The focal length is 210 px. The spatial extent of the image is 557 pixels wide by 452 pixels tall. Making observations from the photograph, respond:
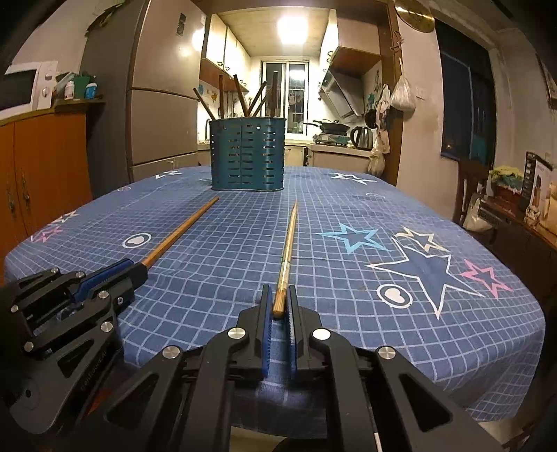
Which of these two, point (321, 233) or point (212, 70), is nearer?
point (321, 233)

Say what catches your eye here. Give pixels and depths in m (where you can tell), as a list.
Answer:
- paler chopstick [288,243]: 0.199 m
- ceiling lamp [292,25]
- utensil holder [248,154]: 0.378 m
- fridge [163,101]: 0.791 m

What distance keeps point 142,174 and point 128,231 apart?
0.753 metres

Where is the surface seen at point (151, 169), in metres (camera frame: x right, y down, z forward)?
(-0.589, -0.316, 0.843)

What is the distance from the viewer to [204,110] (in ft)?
7.665

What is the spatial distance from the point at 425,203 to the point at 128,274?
171.4 cm

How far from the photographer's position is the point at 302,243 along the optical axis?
21.0 cm

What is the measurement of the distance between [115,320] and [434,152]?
5.711ft

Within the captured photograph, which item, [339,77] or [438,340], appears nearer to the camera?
[438,340]

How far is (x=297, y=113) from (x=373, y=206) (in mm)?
3497

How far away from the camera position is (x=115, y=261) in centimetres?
16.5

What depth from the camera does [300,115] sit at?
10.461 feet

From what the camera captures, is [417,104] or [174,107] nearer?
[174,107]

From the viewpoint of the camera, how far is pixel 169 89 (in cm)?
79.6

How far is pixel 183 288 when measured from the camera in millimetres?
141

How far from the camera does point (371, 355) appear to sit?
0.066 metres

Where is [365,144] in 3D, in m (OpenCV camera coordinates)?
(0.727, -0.773, 1.561)

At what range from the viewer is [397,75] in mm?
952
